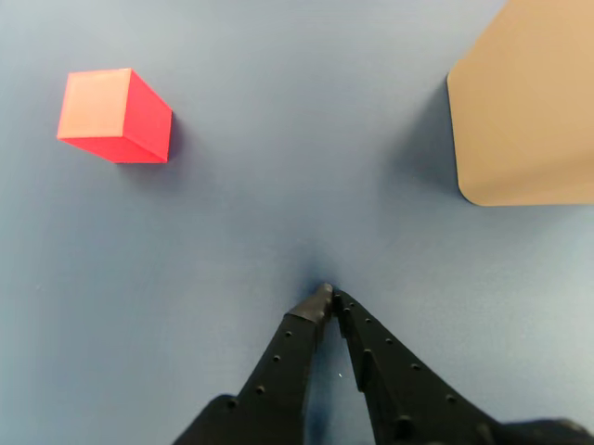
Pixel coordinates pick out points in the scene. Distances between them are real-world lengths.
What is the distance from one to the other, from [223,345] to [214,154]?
132 mm

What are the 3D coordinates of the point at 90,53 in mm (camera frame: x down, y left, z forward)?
(-136, 161, 180)

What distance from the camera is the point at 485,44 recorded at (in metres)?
0.12

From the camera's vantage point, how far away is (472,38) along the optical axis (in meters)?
0.16

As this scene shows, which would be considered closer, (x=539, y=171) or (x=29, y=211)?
(x=539, y=171)

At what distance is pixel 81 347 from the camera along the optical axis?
16.0 centimetres

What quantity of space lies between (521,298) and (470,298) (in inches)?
1.24

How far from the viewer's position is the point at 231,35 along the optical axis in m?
0.17

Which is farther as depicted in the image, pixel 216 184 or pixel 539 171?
pixel 216 184

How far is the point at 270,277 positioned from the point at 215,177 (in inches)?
3.18

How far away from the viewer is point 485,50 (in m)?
0.12

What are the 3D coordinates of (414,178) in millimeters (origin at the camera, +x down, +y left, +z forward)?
(-30, -84, 154)

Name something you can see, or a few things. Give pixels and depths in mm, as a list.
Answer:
- red cube [115,115]: 130 mm

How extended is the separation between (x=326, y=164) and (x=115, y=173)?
155 mm

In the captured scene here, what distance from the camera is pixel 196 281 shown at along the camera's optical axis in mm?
158

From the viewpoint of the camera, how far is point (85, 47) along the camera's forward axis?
18.1cm

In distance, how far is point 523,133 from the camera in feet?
0.34
